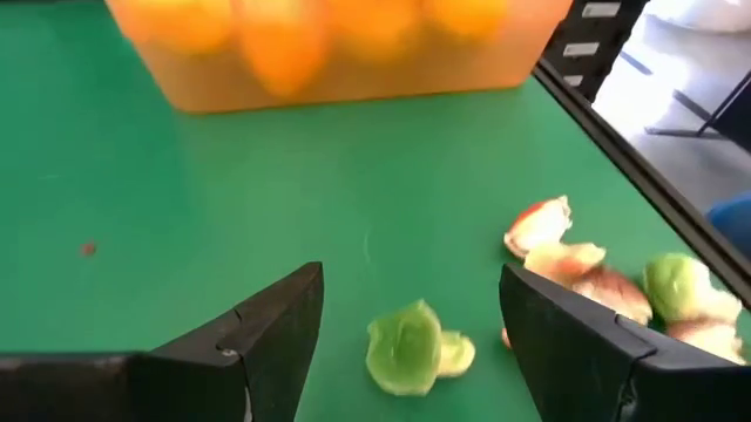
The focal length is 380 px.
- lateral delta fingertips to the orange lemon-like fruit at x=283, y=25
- Left: 6.0 cm.
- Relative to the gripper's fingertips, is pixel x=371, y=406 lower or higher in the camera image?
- Lower.
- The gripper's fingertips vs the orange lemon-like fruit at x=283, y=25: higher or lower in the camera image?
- Lower.
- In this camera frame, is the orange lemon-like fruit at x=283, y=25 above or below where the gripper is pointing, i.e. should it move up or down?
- Up.
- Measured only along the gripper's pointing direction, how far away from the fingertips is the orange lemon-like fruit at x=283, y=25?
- 12.1 cm.
